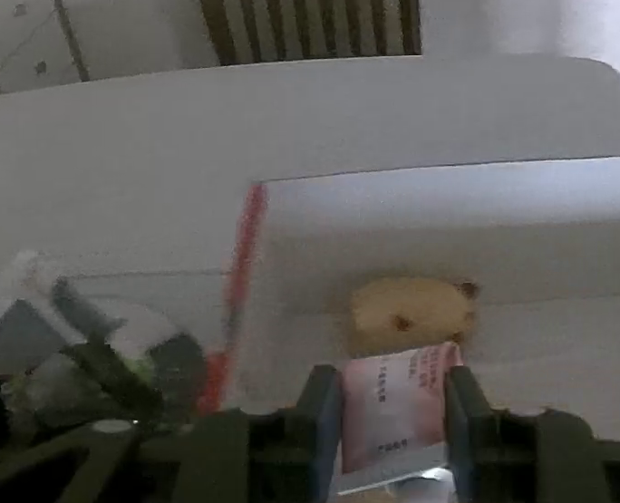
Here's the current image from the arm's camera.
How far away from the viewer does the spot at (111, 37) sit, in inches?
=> 55.4 inches from the camera.
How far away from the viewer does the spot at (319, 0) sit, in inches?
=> 49.6 inches from the camera.
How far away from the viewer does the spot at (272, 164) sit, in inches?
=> 21.8 inches from the camera.
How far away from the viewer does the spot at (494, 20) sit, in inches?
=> 49.8 inches from the camera.
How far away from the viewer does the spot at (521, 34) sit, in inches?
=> 50.3 inches from the camera.
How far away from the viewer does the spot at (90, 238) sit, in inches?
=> 20.9 inches from the camera.
